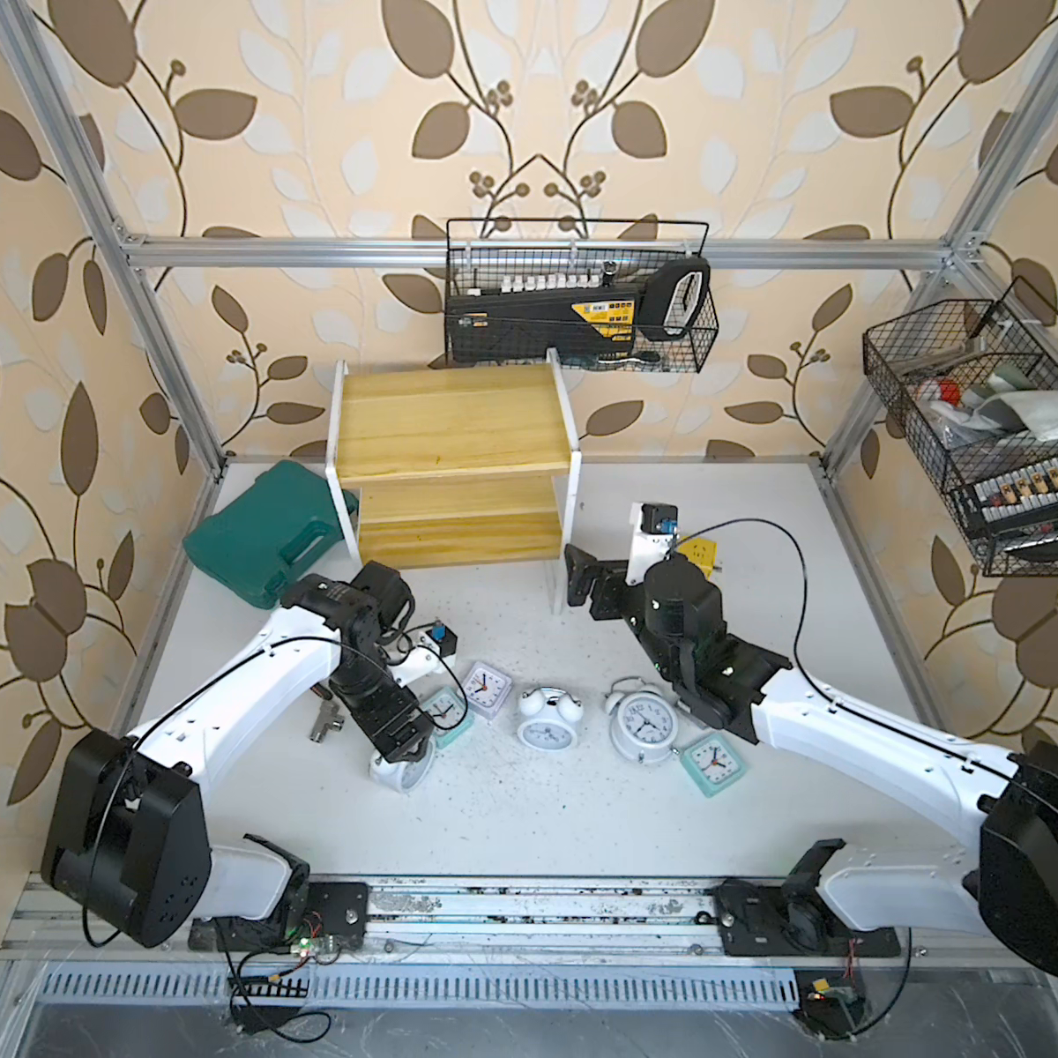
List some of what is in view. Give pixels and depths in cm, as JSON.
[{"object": "black handled tool", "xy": [662, 281], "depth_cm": 85.2}, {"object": "white paper booklet", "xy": [1047, 415], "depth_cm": 64.7}, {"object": "black yellow box", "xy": [513, 324], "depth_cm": 84.6}]
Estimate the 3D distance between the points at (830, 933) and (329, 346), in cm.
102.2
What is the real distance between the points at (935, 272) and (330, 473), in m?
0.907
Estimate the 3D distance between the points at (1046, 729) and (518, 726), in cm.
65.3
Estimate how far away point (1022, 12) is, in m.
0.736
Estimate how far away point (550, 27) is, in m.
0.746
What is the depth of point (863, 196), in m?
0.888
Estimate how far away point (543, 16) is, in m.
0.737
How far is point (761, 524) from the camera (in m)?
0.669
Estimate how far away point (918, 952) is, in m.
0.733
